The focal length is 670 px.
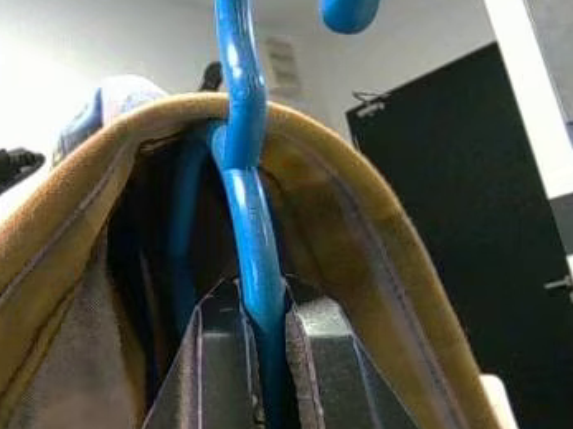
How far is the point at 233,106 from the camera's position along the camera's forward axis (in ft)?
0.309

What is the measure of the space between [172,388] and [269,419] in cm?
1.4

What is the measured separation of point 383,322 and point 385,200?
0.89 inches

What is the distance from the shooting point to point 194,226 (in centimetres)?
13.0

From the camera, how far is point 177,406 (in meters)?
0.072

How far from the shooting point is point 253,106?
0.307 feet

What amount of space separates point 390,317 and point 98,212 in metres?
0.057

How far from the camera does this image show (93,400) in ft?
0.405

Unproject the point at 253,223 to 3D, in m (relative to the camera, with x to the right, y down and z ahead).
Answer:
(-0.005, 0.001, 0.091)

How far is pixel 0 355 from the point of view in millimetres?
100

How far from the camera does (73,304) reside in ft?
0.381

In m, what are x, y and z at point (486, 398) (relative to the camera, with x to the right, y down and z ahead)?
(0.036, 0.034, 0.127)

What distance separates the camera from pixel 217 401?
7.1cm

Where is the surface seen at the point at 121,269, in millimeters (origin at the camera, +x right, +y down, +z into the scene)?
(-33, 11, 130)

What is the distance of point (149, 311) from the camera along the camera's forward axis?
0.133 metres

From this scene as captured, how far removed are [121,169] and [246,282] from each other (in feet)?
0.112

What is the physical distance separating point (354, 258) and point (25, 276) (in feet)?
0.193
